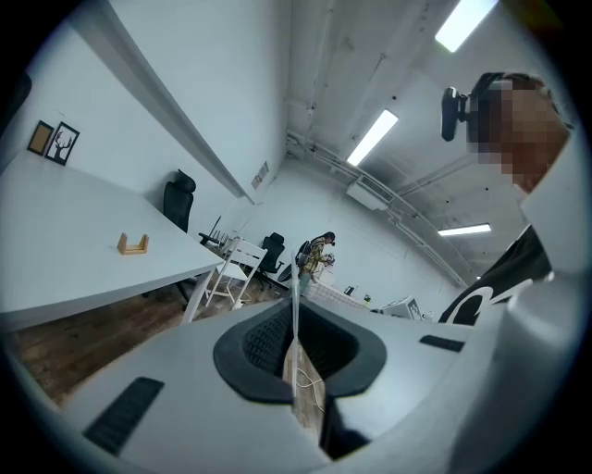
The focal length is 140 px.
pixel x=184, y=128 depth	2.5 feet
pixel x=201, y=211 distance from viewpoint	4.9 feet
camera-nearest of pixel x=342, y=148 and pixel x=229, y=179	pixel x=229, y=179
pixel x=351, y=205 vs pixel x=277, y=134 depth delta	3.2 feet
range to pixel x=202, y=214	5.0 feet
pixel x=277, y=134 to pixel x=201, y=211 straight line	5.4 feet
